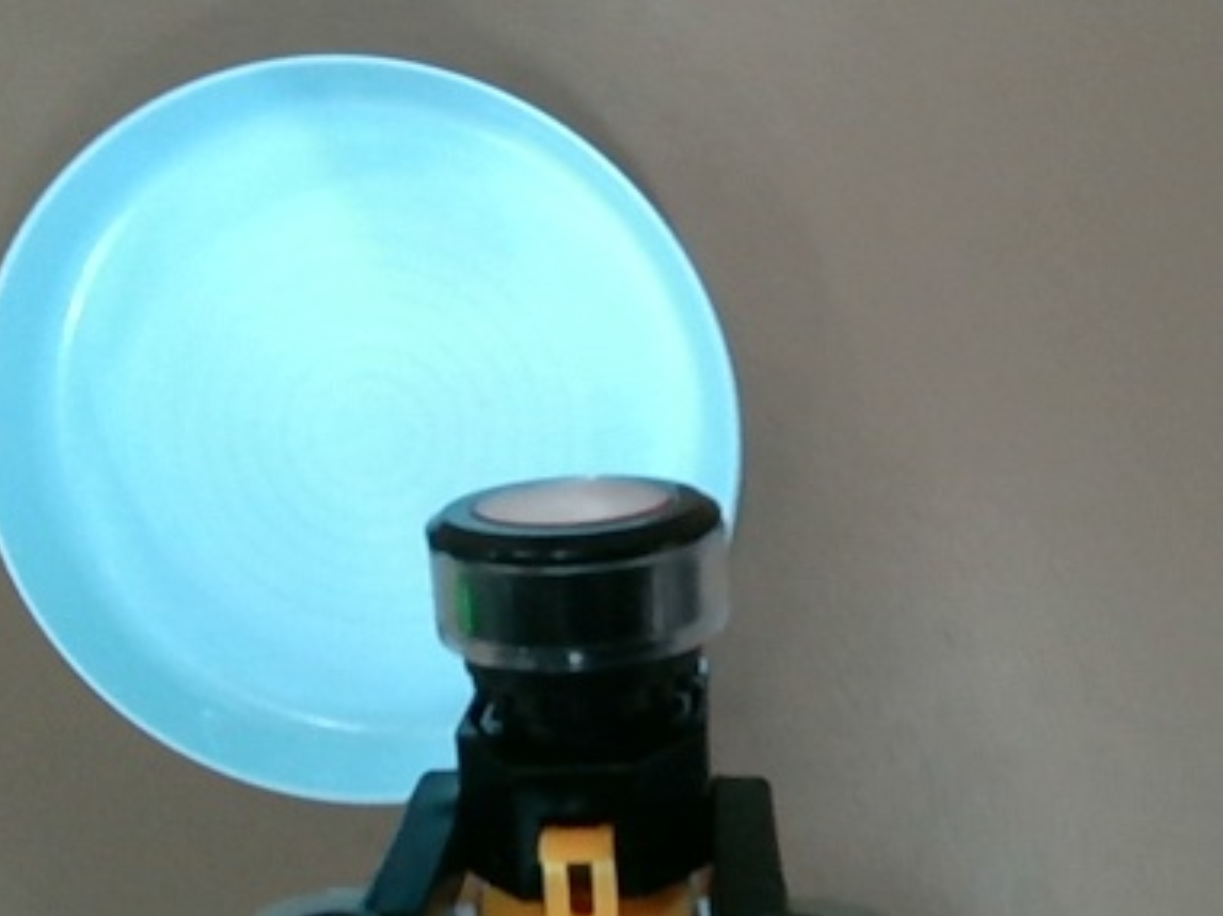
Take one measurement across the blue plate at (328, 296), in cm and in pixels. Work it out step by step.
Real size ≈ 18.2 cm
Edge pixels: (58, 649), (595, 155)
Apparent size = √((595 − 58)² + (649 − 155)²) = 730 px
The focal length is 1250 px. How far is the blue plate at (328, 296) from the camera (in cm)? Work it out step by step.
Distance = focal length × real size ÷ apparent size = 1250 × 18.2 ÷ 730 = 31.2 cm
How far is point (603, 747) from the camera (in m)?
0.140
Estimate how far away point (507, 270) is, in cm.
30.5
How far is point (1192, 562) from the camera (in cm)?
32.8
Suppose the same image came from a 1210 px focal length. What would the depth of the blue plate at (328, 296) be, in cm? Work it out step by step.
Distance = focal length × real size ÷ apparent size = 1210 × 18.2 ÷ 730 = 30.2 cm
